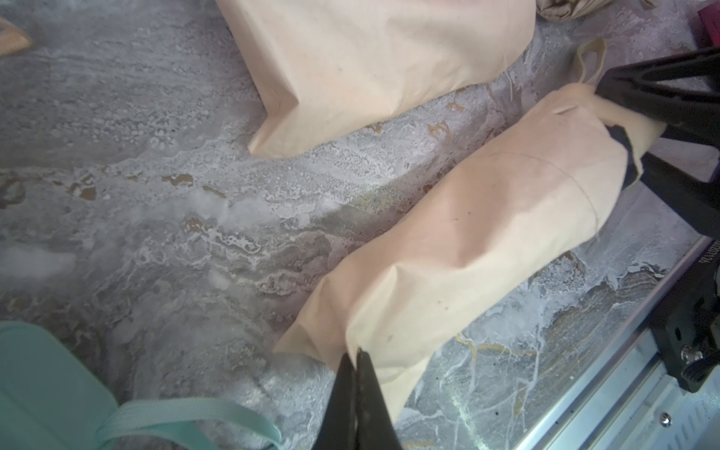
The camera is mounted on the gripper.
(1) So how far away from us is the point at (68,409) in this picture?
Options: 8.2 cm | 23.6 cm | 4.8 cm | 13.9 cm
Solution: 8.2 cm
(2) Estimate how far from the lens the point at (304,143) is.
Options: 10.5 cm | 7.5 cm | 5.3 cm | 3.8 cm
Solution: 10.5 cm
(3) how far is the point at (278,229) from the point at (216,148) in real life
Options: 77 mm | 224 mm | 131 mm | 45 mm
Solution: 45 mm
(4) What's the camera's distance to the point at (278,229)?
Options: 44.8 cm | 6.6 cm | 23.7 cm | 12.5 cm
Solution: 12.5 cm
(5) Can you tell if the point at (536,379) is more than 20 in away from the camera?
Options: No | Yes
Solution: No
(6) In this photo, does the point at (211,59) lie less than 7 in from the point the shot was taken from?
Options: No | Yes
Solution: Yes
